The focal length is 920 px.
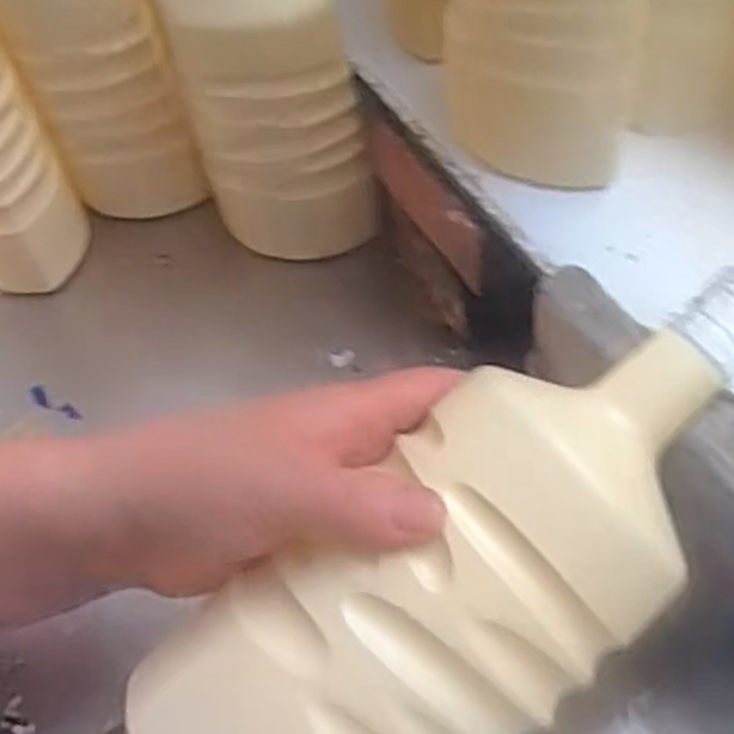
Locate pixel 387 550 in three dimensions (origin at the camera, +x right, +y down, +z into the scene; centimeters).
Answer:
(0.7, 5.7, 29.7)

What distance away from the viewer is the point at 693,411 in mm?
317

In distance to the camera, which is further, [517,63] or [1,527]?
[517,63]

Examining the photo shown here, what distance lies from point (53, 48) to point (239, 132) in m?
0.11

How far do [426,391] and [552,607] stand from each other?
9.2cm

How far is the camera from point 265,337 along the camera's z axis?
0.57m

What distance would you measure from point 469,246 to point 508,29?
0.386ft

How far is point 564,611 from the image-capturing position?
29.3 centimetres

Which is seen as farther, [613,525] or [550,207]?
[550,207]

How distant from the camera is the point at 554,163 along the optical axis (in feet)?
1.35

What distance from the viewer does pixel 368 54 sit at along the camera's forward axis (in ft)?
1.65

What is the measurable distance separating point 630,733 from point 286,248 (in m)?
0.32

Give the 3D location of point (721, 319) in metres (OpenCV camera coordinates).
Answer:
(0.123, -0.017, 0.317)

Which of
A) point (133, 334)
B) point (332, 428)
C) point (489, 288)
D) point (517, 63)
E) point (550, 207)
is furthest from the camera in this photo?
point (133, 334)

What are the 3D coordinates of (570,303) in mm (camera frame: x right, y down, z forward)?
(76, -24, 343)

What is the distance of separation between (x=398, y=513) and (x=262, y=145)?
268mm

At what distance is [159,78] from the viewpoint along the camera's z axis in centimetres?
52.2

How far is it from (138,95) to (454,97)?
0.680 ft

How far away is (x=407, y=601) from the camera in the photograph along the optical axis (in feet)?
0.97

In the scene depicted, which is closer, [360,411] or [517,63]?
[360,411]

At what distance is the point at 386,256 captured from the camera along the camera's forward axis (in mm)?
571

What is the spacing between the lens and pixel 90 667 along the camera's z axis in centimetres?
48.3

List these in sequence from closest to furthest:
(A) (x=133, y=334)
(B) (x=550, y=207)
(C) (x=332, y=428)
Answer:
1. (C) (x=332, y=428)
2. (B) (x=550, y=207)
3. (A) (x=133, y=334)
